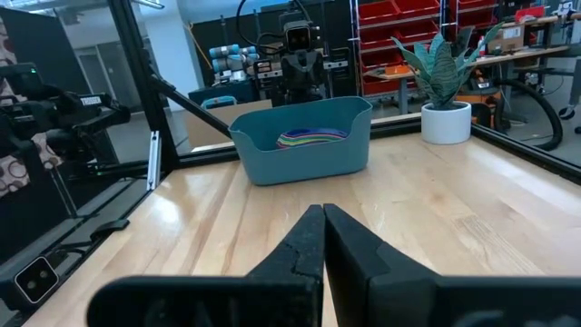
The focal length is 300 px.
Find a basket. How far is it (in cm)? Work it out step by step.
Location: (275, 166)
Opposite edges: (238, 150), (369, 131)
Size in the image = √((369 − 238)² + (150 − 131)²) = 132 px
Actual size ≈ 23.4 cm
Distance = focal length × actual size / size in the image = 300 × 23.4 / 132 = 53.2 cm
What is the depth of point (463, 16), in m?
3.137
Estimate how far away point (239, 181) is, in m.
0.621
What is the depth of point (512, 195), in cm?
40.9
